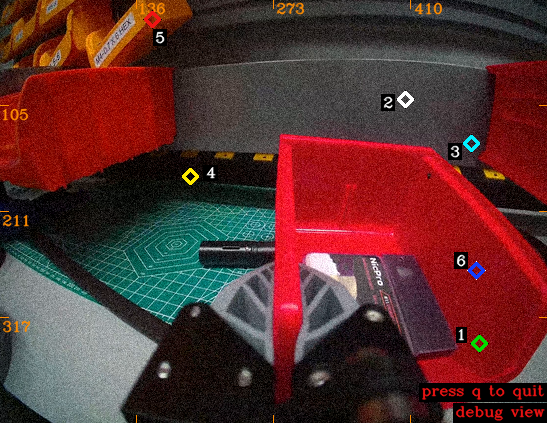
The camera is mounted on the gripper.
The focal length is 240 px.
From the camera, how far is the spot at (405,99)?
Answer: Around 0.169 m
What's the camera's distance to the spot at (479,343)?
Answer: Around 0.097 m
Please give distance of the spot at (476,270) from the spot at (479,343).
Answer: Around 0.037 m
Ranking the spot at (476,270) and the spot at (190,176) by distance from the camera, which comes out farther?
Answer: The spot at (190,176)
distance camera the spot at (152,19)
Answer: Around 0.155 m
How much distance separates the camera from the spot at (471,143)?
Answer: Around 0.168 m
